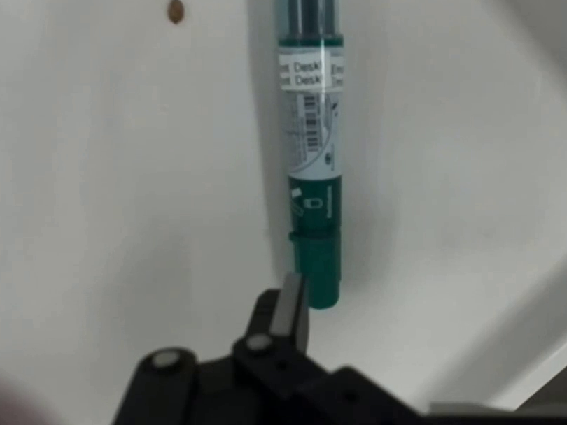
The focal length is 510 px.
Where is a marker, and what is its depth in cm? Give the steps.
Position in the image: (313, 142)
Edges: (283, 145), (338, 145)
Size in pixels = 338 − 283 = 55 px
Physical size ≈ 2.0 cm
Depth = focal length × physical size / size in pixels = 510 × 2.0 / 55 = 18.5 cm
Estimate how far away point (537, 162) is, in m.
0.21
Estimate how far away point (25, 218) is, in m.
0.20
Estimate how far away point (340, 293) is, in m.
0.22
